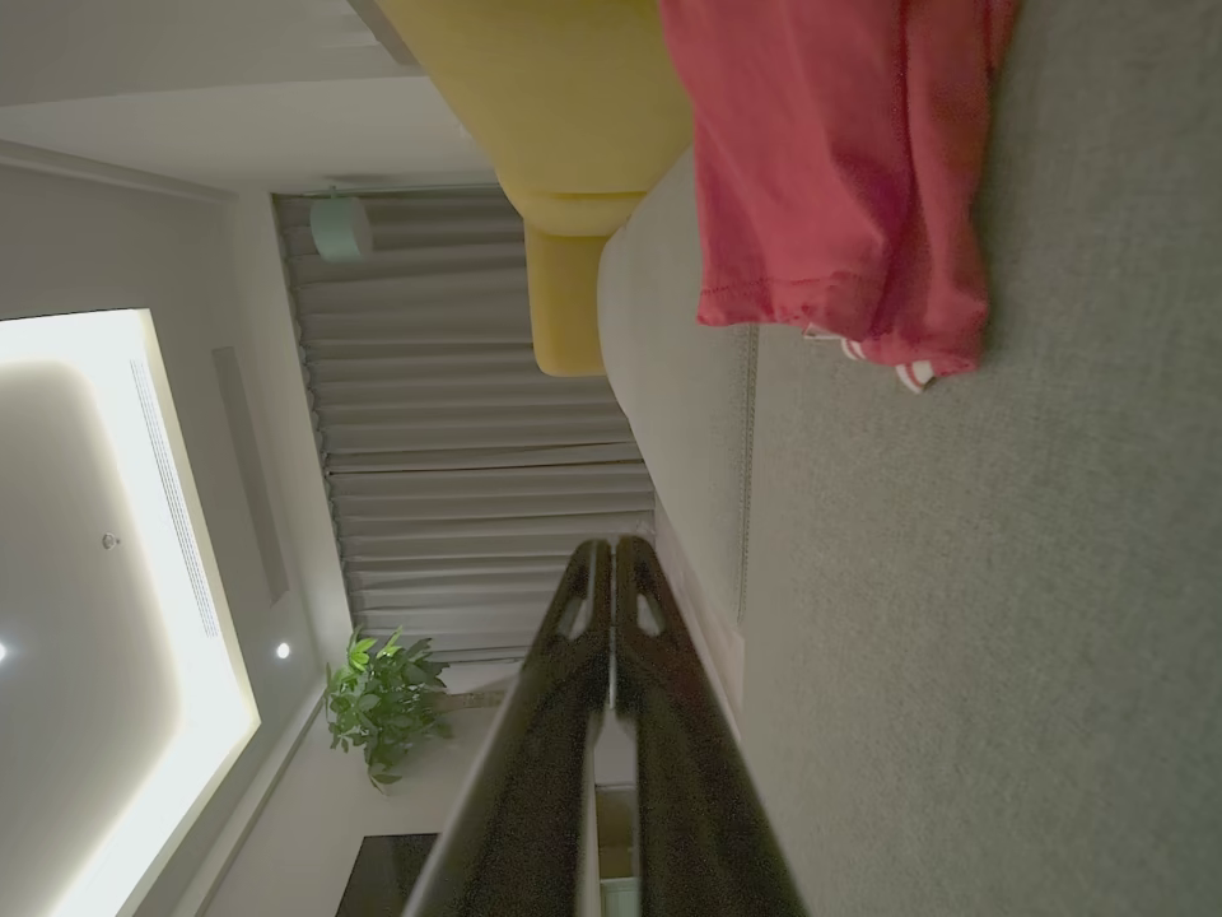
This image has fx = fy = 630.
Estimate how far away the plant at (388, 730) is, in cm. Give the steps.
True span ≈ 71.2 cm
Endpoints: (382, 647), (392, 782)
Span in the image = √((392 - 382)² + (782 - 647)²) = 135 px
Depth = focal length × true span / span in the image = 630 × 71.2 / 135 = 332.3 cm
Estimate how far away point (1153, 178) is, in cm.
11.5
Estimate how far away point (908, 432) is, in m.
0.201
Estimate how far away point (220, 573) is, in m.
3.116
